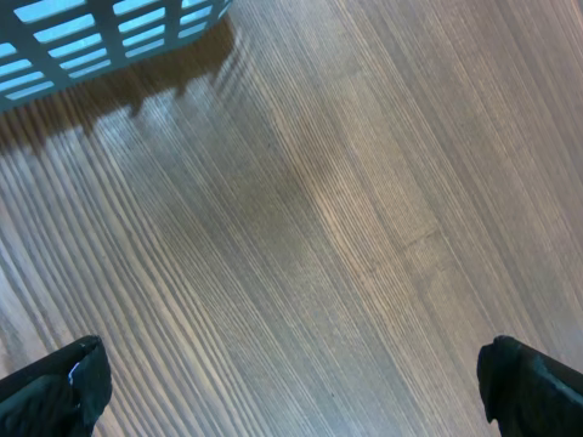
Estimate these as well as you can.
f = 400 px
what move, relative to the hand itself, reaches the basket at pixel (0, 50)
Measure in millimeters.
left 133, up 64, forward 118
